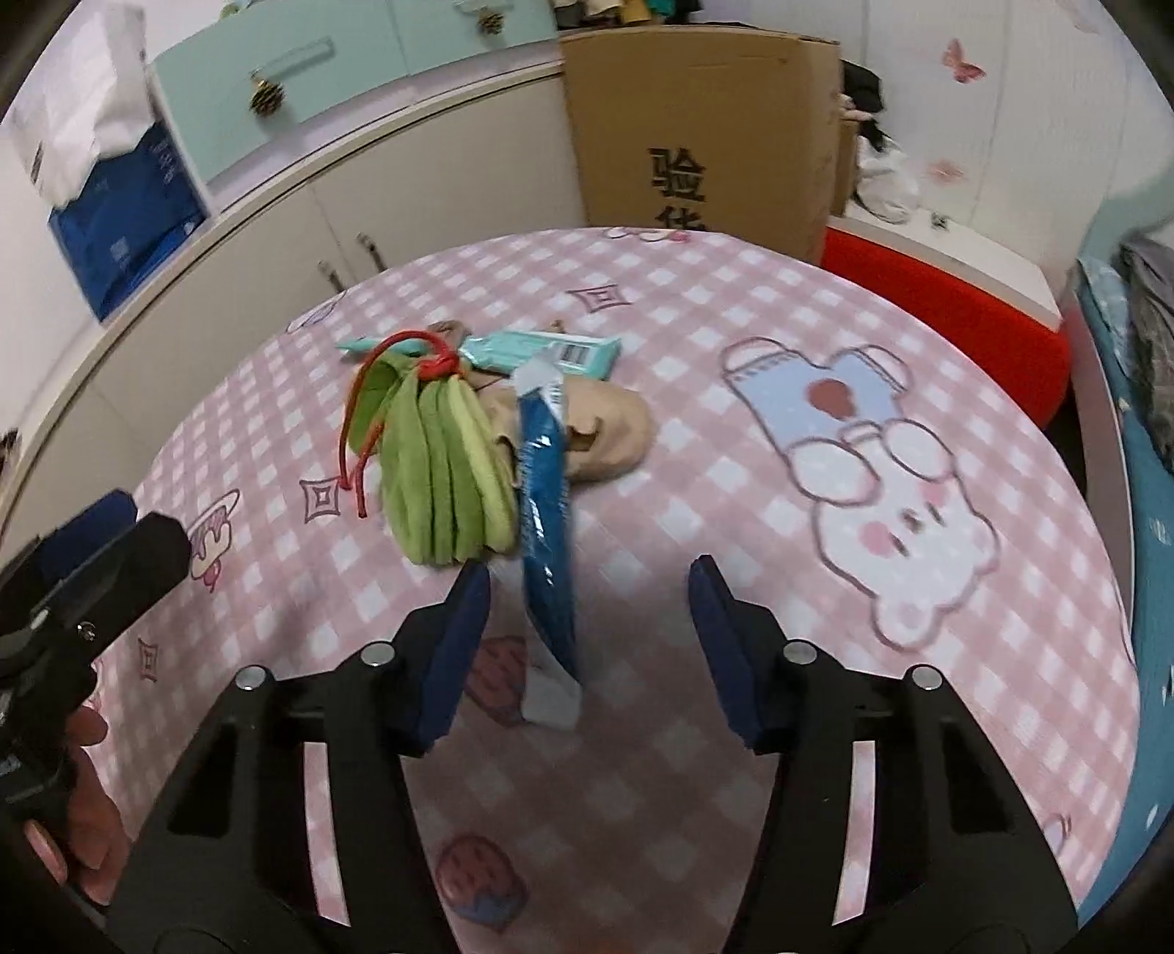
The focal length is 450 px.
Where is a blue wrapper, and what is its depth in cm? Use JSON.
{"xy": [544, 505], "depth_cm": 12.0}
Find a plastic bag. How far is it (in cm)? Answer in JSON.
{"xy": [886, 187], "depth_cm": 77.7}
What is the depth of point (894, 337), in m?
0.173
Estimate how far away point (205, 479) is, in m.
0.184
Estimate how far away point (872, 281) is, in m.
0.877
